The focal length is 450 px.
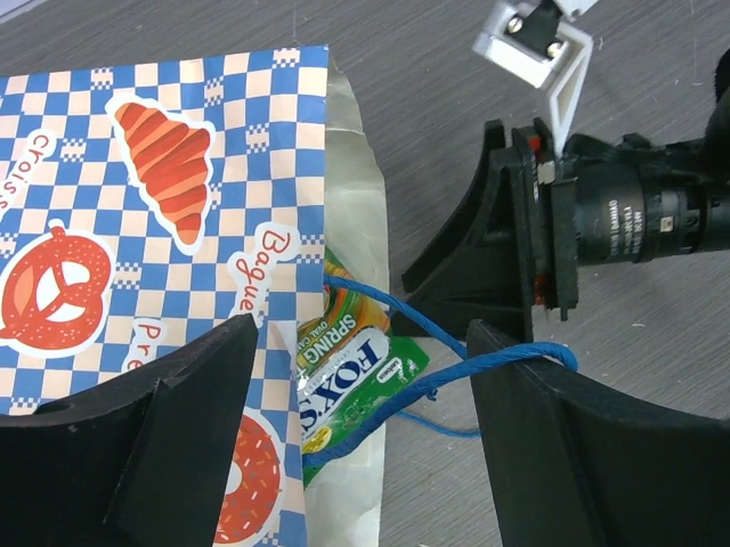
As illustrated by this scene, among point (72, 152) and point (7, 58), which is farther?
point (7, 58)

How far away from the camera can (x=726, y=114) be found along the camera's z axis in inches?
6.46

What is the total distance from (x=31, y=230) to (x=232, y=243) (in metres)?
0.091

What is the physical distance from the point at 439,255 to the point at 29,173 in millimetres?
225

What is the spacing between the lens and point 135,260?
0.181 m

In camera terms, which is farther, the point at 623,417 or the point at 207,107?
the point at 207,107

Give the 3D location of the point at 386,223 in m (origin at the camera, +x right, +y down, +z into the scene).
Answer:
(0.015, -0.039, 0.339)

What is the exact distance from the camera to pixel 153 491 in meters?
0.078

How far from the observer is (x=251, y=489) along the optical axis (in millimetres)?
154

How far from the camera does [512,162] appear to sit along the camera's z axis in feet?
0.630

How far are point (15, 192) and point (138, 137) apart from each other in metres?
0.060

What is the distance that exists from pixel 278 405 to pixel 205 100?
128 mm

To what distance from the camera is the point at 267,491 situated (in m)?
0.153

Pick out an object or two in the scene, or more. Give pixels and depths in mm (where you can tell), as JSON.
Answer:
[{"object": "packet", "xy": [355, 365], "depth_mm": 316}, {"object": "blue cord handle", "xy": [488, 361]}]

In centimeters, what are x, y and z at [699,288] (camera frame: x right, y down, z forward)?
(27.2, 1.1, 35.8)

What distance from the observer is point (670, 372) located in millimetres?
349

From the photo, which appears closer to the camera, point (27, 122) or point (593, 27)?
point (27, 122)

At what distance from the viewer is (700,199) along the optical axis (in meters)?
0.200
